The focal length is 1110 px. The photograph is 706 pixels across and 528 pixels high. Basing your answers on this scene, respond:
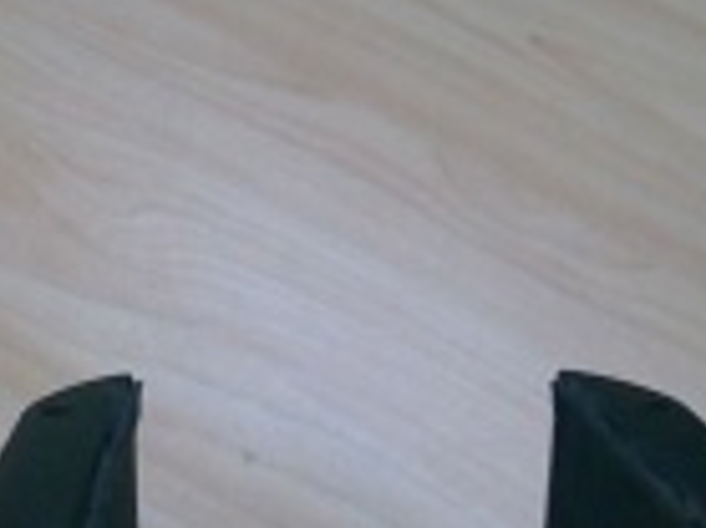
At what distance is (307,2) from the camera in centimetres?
40.5

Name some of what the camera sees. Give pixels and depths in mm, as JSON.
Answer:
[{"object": "light wooden table", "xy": [276, 159], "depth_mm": 360}]

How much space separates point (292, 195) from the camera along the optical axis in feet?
1.149

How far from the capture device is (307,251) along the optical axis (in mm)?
337

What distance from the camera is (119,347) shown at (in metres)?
0.317

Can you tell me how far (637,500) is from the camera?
8.3 centimetres

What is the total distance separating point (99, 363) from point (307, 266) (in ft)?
0.224

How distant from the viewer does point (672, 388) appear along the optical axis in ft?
1.013

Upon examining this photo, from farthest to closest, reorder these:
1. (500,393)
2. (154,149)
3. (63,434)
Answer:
(154,149)
(500,393)
(63,434)

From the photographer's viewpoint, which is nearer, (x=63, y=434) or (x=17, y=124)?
(x=63, y=434)

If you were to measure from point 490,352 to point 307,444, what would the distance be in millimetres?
59

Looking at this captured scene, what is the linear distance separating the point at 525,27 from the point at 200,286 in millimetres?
150

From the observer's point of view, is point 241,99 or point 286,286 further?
point 241,99

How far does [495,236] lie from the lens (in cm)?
34.1

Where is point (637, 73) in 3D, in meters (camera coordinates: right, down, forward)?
(0.092, -0.061, 0.381)

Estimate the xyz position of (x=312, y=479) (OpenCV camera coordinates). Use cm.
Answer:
(-1.1, 5.8, 29.2)

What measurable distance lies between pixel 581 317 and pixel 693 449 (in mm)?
239

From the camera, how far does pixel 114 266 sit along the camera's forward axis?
33.4 cm
